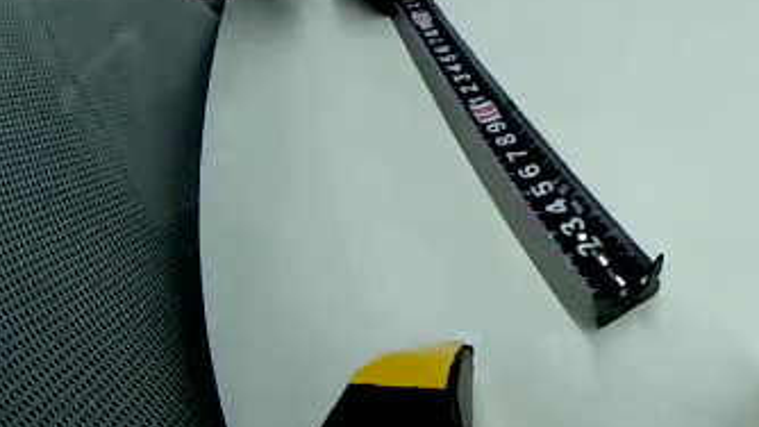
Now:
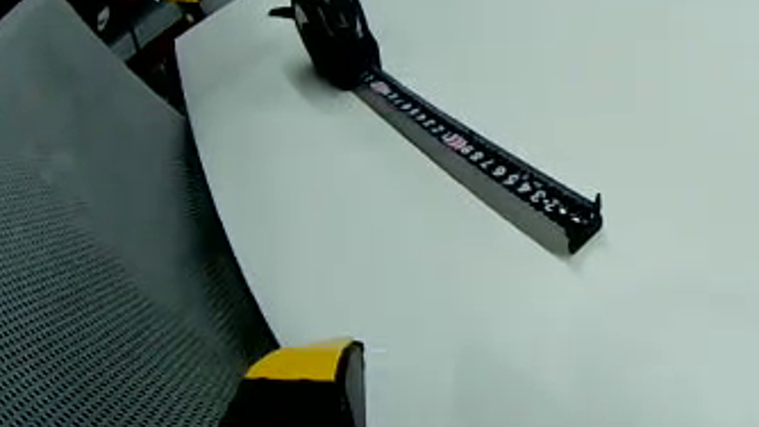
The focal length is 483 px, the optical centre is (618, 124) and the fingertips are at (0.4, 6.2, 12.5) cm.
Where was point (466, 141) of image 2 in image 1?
[500, 115]
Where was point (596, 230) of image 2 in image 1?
[644, 300]
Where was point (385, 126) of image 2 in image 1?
[412, 68]
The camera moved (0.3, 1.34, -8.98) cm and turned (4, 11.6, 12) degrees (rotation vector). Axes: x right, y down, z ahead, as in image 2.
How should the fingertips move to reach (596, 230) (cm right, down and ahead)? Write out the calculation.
Same point in image 1: (644, 300)
Lens distortion: small
With the camera's turn undone = (644, 300) rotated by (-4, -11.6, -12) degrees = (587, 340)
Shift in y = 340 − 230 = 110 px
Pixels from centre = 340 − 124 = 216 px
Depth = (focal length × move down − pixels from centre × move ahead) ÷ shift = (483 × 1.34 − 216 × (-8.98)) ÷ 110 = (647.22 − (-1939.68)) ÷ 110 = 2586.9 ÷ 110 = 23.5 cm
Right of the camera = (x − centre x) × depth ÷ focal length = (596 − 618) × 23.5 ÷ 483 = -1.1 cm
Down from the camera = (y − centre y) × depth ÷ focal length = (230 − 124) × 23.5 ÷ 483 = 5.2 cm
Offset = (right, down, depth) − fingertips = (-1.1, 5.2, 23.5) − (0.4, 6.2, 12.5) = (-1.5, -1.0, 11.0) cm
Between the fingers? no
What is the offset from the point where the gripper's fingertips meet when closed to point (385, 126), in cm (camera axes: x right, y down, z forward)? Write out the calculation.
Same point in image 1: (412, 68)
Lens distortion: too large to triangulate
Estimated depth ≈ 30.5 cm
Right of the camera ≈ -16.0 cm
Down from the camera ≈ 0.1 cm
Offset = (right, down, depth) − fingertips = (-16.0, 0.1, 30.5) − (0.4, 6.2, 12.5) = (-16.4, -6.1, 18.0) cm
Between the fingers? no
